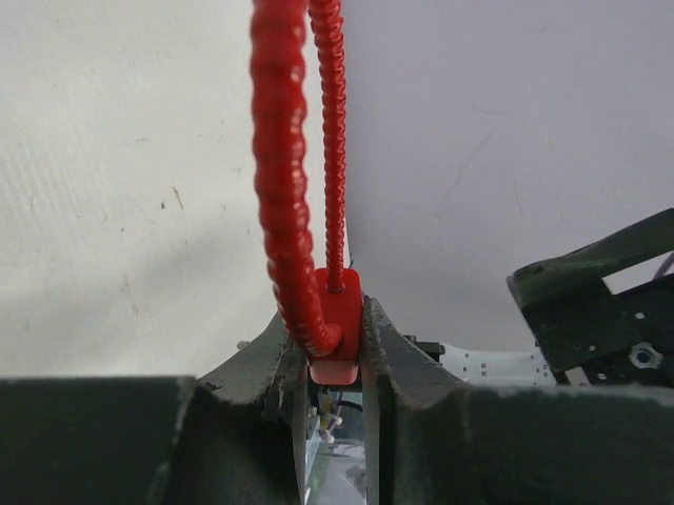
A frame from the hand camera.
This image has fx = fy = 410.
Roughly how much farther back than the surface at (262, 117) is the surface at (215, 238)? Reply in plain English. That's about 9.0 inches.
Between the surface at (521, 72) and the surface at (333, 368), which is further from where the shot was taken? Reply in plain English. That's the surface at (521, 72).
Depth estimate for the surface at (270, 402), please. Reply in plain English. About 2.4 inches.
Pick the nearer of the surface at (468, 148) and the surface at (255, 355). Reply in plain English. The surface at (255, 355) is the nearer one.
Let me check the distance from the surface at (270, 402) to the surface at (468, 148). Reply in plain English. The distance is about 27.9 inches.
